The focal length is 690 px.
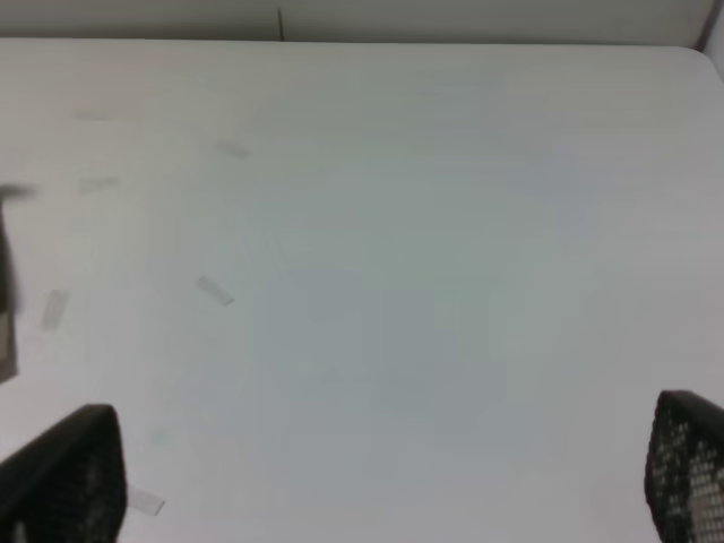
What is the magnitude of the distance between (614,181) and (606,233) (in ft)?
0.20

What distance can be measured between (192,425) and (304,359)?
80 millimetres

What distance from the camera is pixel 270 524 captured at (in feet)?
1.24

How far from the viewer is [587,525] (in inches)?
15.01

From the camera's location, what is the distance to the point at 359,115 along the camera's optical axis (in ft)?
1.99

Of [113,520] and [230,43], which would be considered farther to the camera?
[230,43]

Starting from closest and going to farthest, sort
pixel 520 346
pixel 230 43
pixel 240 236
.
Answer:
pixel 520 346 → pixel 240 236 → pixel 230 43

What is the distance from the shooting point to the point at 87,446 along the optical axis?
94 millimetres

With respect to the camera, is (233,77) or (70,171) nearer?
(70,171)

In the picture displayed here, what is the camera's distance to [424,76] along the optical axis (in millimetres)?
647

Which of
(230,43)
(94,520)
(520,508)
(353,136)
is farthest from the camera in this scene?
(230,43)

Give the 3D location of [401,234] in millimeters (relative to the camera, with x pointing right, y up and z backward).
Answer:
(27, 28, -518)

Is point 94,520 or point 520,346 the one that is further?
point 520,346

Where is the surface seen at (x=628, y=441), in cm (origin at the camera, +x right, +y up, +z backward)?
(15.7, -10.1, -41.4)

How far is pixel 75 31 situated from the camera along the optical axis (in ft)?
2.26

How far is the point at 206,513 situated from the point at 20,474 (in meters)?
0.32

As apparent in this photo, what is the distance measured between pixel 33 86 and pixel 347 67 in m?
0.28

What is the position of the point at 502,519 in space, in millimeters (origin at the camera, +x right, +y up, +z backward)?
(76, -136, -382)

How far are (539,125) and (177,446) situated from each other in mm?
401

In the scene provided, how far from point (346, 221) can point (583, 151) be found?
21.6cm

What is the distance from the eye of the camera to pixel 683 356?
1.490ft

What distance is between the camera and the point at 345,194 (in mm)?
544

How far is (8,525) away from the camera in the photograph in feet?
0.26
